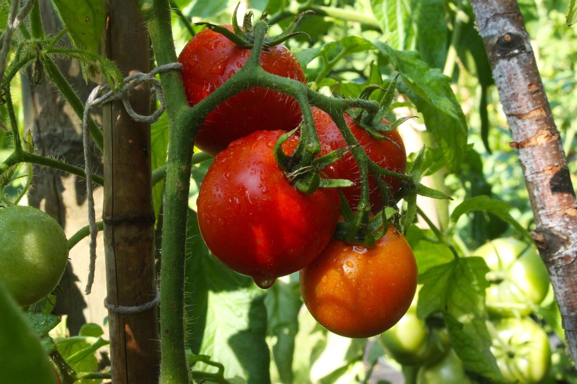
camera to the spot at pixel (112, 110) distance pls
39.8 cm.
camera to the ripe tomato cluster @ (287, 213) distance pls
33.9 cm.
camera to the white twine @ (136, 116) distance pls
38.5 cm.
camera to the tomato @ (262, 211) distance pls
33.9 cm.
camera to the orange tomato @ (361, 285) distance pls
35.6 cm.
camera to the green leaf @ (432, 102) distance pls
47.3 cm.
